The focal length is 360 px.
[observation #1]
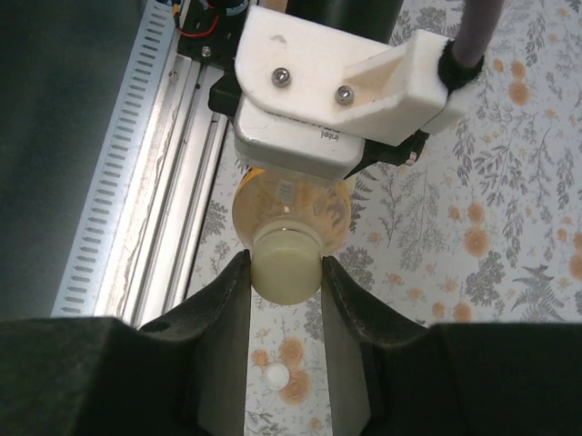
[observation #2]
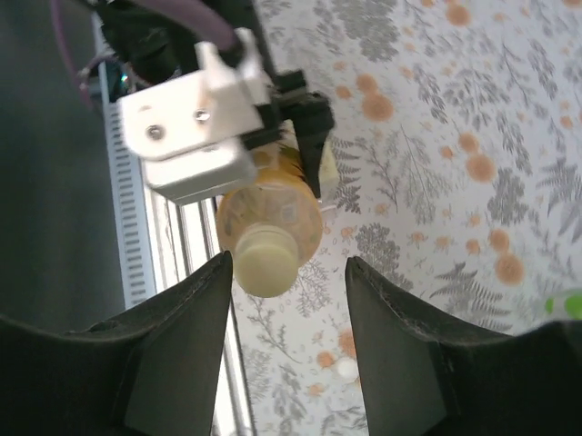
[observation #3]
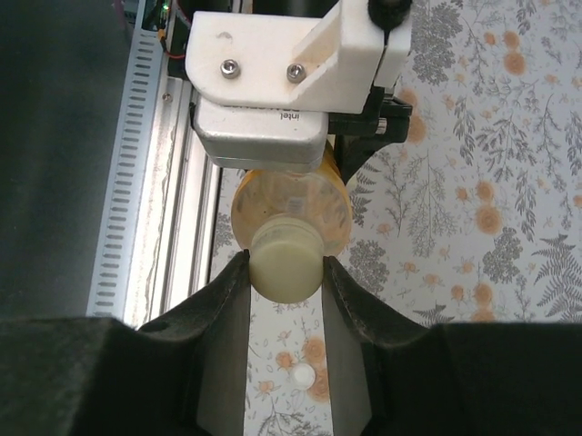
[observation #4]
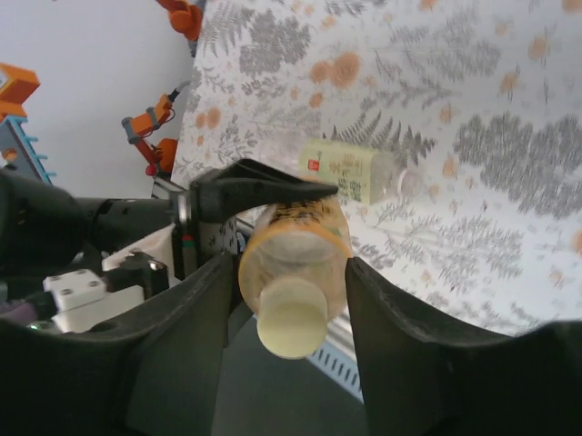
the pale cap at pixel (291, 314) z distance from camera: 5.8 inches.
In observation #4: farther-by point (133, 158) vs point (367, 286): 25.2 inches.
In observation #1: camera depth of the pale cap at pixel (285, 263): 5.7 inches.
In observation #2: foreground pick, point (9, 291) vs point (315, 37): Point (9, 291).
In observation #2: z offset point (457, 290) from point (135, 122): 13.1 inches.
